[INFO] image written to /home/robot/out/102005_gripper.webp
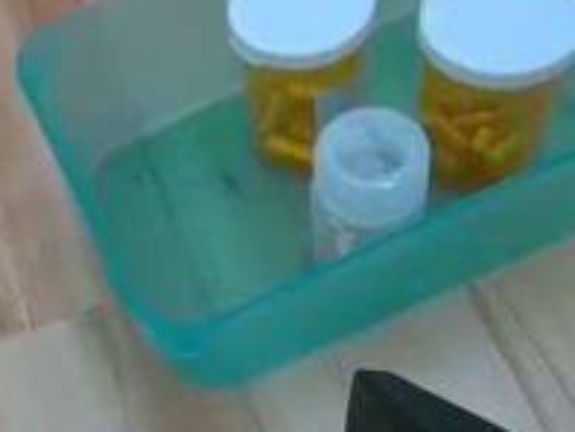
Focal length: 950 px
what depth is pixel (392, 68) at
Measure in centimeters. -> about 37.9 cm
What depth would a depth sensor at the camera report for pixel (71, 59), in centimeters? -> about 32.3 cm
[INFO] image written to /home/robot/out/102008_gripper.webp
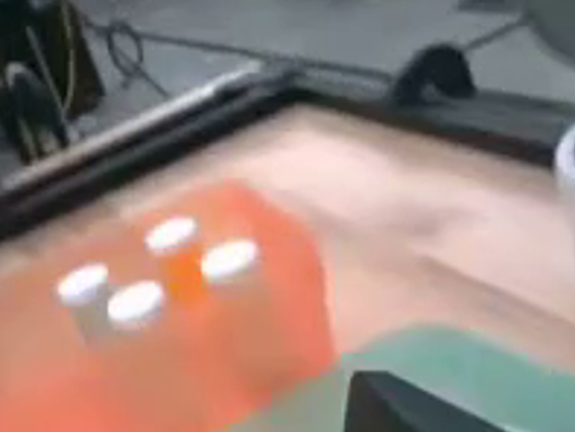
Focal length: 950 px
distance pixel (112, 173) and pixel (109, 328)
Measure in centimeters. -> about 33.9 cm
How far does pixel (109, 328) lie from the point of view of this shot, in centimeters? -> about 46.1 cm
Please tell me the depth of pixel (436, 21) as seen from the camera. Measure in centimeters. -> about 440.4 cm
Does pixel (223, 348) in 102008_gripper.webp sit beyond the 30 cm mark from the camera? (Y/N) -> Y
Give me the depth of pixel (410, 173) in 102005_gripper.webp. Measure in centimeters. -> about 28.0 cm
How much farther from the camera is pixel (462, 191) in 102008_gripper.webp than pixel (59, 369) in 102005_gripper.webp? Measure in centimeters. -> 27.2 cm
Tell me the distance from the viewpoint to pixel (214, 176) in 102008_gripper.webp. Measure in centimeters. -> about 73.7 cm
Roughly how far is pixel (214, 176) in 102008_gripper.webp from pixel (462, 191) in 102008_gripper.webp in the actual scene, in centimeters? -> about 21.4 cm
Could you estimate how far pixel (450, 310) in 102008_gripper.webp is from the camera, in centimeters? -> about 47.4 cm
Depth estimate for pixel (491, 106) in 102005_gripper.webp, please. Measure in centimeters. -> about 30.7 cm
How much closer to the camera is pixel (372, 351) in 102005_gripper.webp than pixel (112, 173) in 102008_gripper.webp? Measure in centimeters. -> 46.4 cm
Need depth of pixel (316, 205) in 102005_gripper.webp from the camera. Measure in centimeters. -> about 29.1 cm
